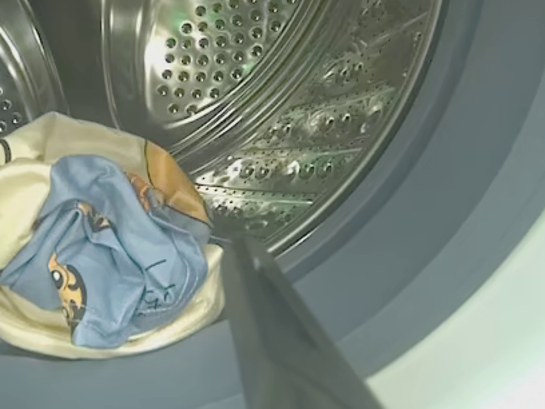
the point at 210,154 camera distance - 23.1 inches
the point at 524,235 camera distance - 10.5 inches
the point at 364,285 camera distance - 11.0 inches
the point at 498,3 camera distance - 9.1 inches
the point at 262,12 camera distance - 22.1 inches
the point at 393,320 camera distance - 10.6 inches
